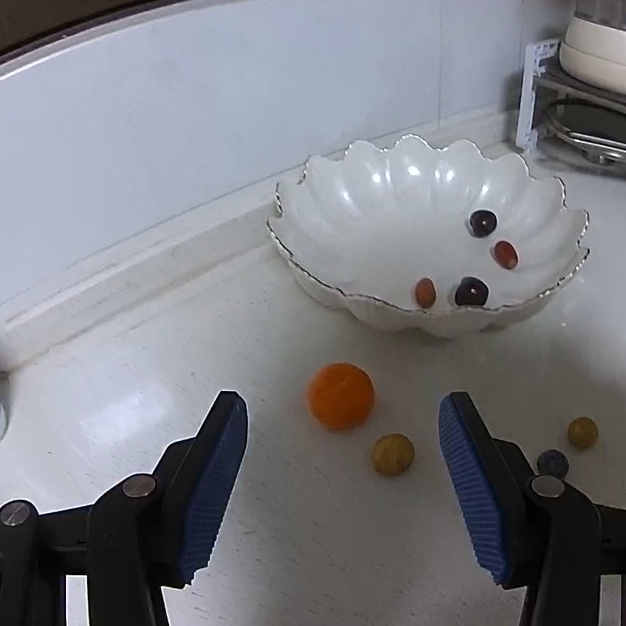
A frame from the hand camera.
> In the photo, does the dark berry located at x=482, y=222 lie right or left of the white scalloped bowl located at x=369, y=222?
Options: left | right
right
> To move the white scalloped bowl located at x=369, y=222 onto the spot where the orange fruit located at x=341, y=395 is, which way and how far in camera left/right, up/down and forward/back?
Options: 2.9 cm left, then 13.7 cm down, then 18.2 cm back | 2.9 cm right, then 13.7 cm down, then 18.2 cm back | 2.9 cm left, then 13.7 cm up, then 18.2 cm back | 2.9 cm right, then 13.7 cm up, then 18.2 cm back
2.9 cm left, then 13.7 cm down, then 18.2 cm back
> Against the orange fruit located at x=341, y=395, is the dark berry down or up in the picture?
Options: down | up
up
> quick depth q: does the orange fruit located at x=341, y=395 need to go farther from the cam or closer to the cam to get to the dark berry?
Options: farther | closer
farther
> Quick check: is the orange fruit located at x=341, y=395 more than 7 cm wide?
Options: No | Yes
No
